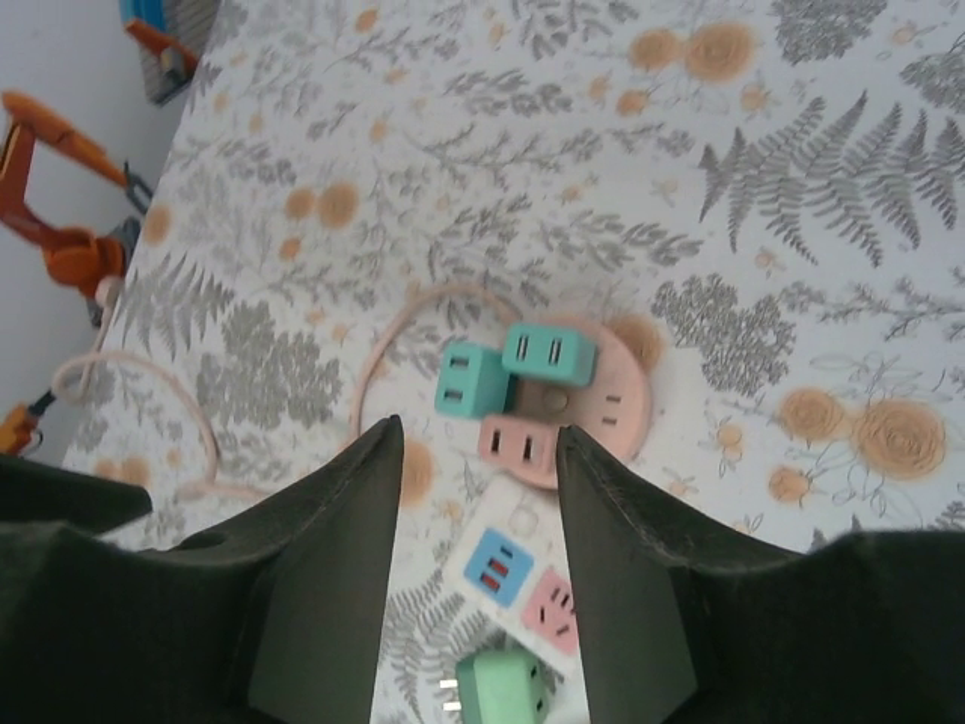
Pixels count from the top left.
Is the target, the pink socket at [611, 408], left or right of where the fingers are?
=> right
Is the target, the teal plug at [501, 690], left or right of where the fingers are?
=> right
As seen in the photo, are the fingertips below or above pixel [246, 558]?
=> above
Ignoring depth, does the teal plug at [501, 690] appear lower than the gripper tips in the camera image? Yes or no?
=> yes
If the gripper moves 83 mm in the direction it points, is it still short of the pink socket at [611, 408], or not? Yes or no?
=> yes
